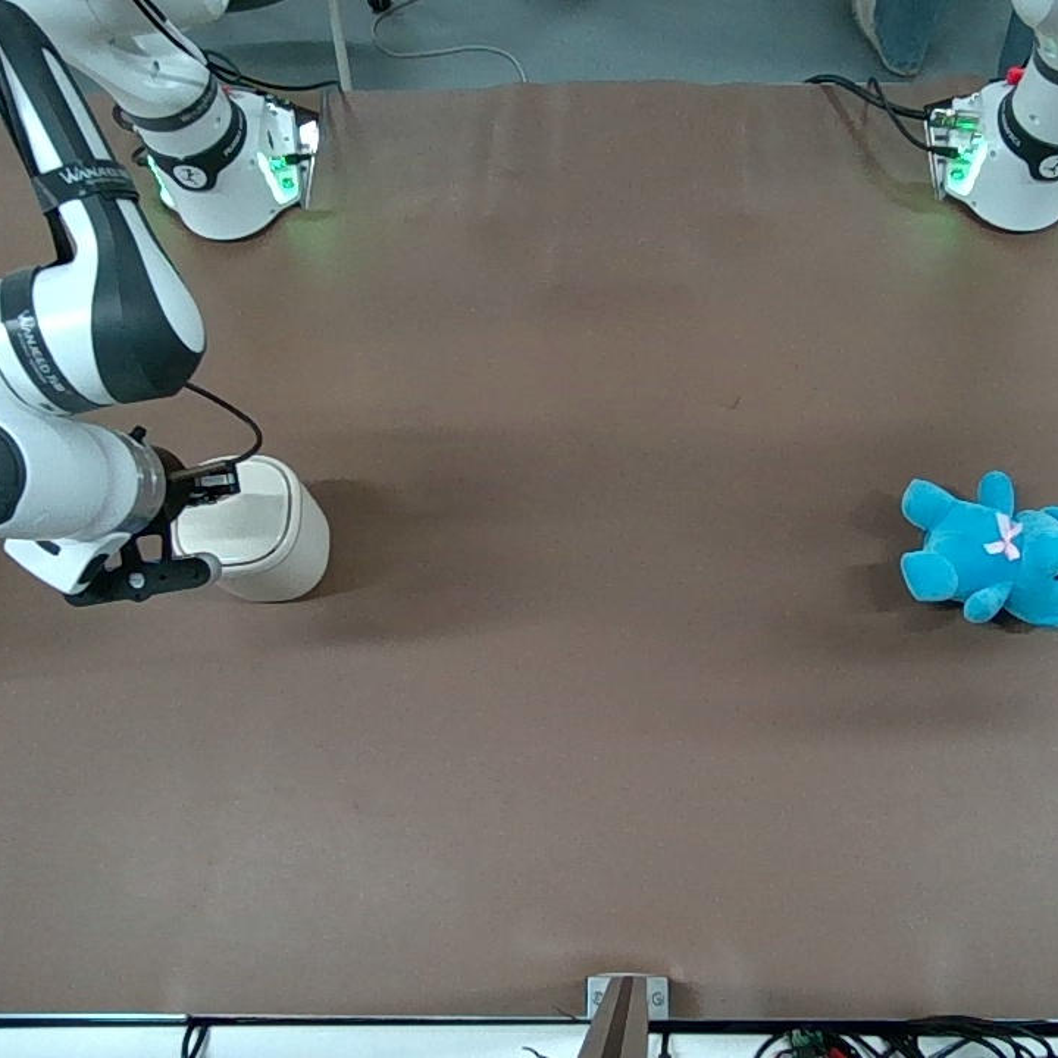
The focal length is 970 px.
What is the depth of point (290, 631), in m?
1.105
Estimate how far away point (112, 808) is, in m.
1.036
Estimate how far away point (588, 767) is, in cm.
104.2
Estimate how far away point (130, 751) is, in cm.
105.9
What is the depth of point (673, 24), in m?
2.465
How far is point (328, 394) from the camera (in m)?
1.213
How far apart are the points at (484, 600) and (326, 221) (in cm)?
58.0
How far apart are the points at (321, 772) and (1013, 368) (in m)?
0.950
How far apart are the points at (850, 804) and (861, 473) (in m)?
0.384
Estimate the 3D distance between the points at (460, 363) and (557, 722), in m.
0.470
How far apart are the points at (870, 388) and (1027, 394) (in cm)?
19.2
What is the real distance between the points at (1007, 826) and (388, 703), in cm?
67.4
